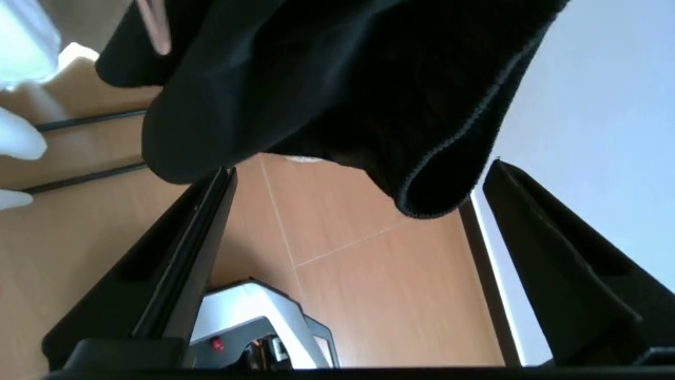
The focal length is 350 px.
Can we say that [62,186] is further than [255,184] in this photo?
No

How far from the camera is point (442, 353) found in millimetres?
1441

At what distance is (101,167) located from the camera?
3.320 ft

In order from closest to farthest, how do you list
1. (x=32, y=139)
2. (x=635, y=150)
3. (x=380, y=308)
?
(x=32, y=139) < (x=635, y=150) < (x=380, y=308)

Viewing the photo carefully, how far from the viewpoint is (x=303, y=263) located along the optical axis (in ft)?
4.082

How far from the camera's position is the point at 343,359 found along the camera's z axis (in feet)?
4.107

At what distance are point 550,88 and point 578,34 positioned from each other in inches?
6.60

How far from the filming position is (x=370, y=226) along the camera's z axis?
139.3cm

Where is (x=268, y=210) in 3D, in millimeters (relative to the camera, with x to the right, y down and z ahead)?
(-240, 73, 1216)

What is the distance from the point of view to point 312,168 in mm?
1309

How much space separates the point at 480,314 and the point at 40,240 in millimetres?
1649

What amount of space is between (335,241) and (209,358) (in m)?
0.602

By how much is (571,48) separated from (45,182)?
157.0 centimetres

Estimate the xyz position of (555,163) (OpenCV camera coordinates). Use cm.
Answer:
(73.8, -9.0, 116.4)

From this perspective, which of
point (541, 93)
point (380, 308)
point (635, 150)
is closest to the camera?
point (635, 150)

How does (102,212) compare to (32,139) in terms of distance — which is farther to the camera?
(102,212)

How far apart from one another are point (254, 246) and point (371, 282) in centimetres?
48.4

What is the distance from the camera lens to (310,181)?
4.281 ft

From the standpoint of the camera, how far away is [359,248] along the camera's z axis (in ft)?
4.448

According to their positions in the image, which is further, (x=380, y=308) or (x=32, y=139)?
(x=380, y=308)

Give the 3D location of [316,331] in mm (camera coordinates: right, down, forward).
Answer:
(-57, 405, 982)

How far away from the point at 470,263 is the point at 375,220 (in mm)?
540

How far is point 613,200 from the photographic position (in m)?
1.040
